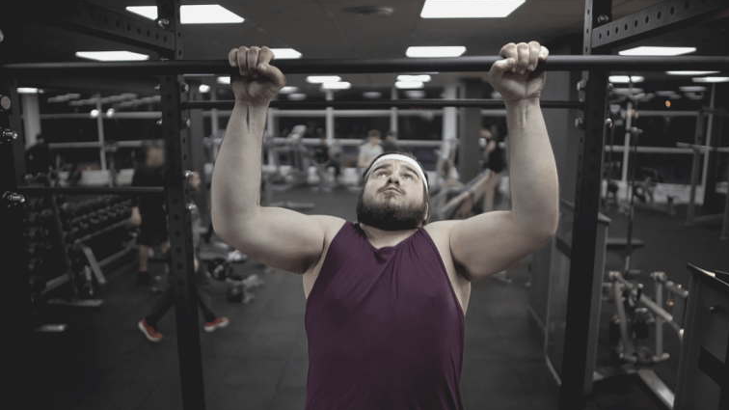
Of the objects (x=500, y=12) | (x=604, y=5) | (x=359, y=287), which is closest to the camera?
(x=359, y=287)

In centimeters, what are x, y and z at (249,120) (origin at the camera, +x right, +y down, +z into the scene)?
(-27, -20, 106)

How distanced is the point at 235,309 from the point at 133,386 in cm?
115

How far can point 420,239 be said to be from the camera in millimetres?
1131

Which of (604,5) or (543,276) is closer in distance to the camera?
(604,5)

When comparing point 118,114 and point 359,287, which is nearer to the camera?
point 359,287

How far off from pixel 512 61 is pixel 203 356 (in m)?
2.79

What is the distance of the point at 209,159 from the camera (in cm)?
1004

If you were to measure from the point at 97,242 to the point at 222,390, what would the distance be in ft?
11.5

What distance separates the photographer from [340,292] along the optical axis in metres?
1.03

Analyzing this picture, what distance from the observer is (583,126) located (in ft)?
4.71

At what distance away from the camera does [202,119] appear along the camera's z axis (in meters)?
6.83

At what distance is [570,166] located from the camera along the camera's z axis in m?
3.45

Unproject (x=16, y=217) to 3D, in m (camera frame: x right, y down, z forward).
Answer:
(-0.82, 0.03, 1.08)

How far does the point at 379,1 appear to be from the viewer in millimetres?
2625

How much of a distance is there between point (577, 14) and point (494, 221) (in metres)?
2.51

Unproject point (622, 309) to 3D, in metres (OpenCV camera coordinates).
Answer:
(1.57, 0.64, 2.83)

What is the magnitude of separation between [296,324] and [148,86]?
10.2 ft

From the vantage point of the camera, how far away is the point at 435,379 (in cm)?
100

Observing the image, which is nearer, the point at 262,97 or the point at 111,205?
the point at 262,97

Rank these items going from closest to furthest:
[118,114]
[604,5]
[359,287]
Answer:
[359,287]
[604,5]
[118,114]

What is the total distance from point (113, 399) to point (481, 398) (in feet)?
6.67

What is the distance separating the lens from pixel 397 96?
11.1 metres
